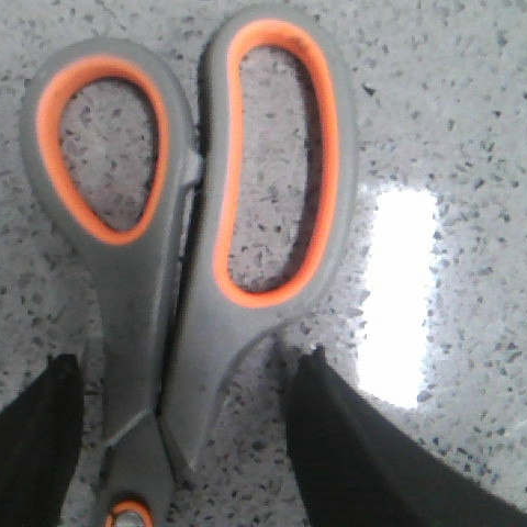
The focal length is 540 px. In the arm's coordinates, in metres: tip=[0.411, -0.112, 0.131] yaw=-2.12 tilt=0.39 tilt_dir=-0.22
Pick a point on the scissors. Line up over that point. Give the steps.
Scissors: pixel (163, 395)
Going straight down, the gripper lands at: (190, 389)
Error right in the picture ≈ -0.006 m
Error up in the picture ≈ -0.001 m
Picture right, in the arm's axes = (cos(yaw), sin(yaw)) = (cos(-2.12), sin(-2.12)) = (-0.522, -0.853)
Picture up, in the arm's axes = (-sin(yaw), cos(yaw)) = (0.853, -0.522)
Move = error right × picture right + error up × picture up = -0.006 × (-0.522, -0.853) + (-0.001) × (0.853, -0.522) = (0.002, 0.006) m
Goal = tip + move = (0.411, -0.112) + (0.002, 0.006) = (0.413, -0.106) m
Length of the move = √(0.002² + 0.006²) = 0.006 m
Lined up already (within 0.02 m)? 0.006 < 0.02, so yes
